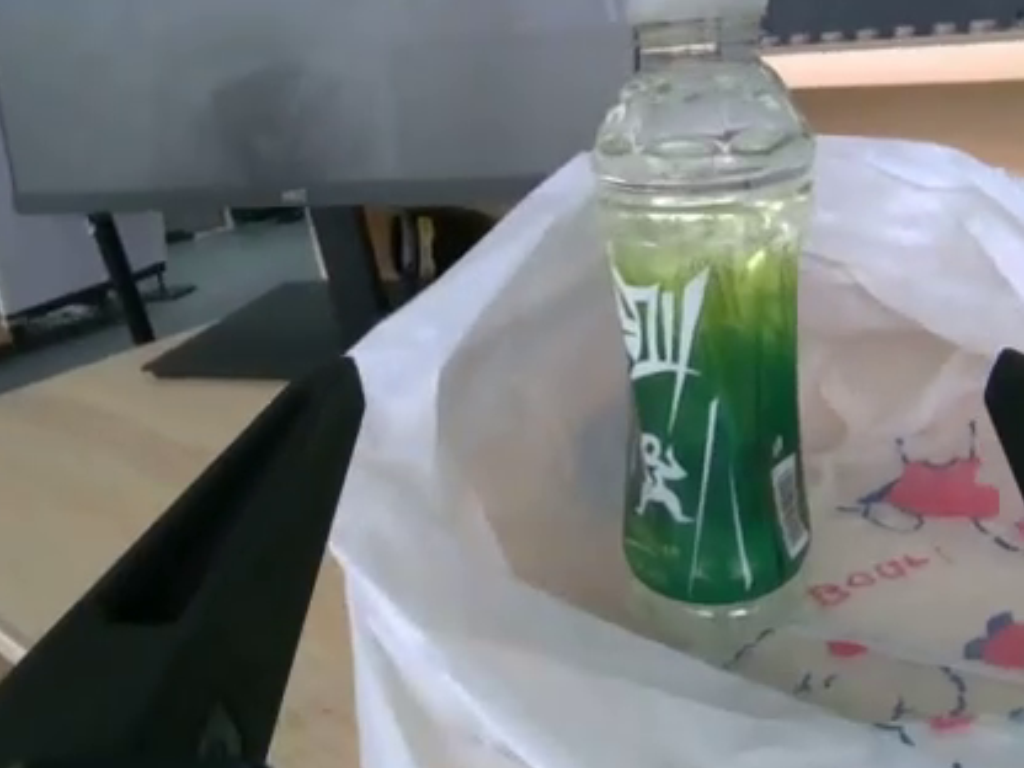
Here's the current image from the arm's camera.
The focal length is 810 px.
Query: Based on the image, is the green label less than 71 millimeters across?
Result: yep
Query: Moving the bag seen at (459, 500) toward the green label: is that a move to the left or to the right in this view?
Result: right
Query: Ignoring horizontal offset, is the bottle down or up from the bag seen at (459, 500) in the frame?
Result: up
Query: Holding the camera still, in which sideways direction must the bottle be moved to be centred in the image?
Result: left
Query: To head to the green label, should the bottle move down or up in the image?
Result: down
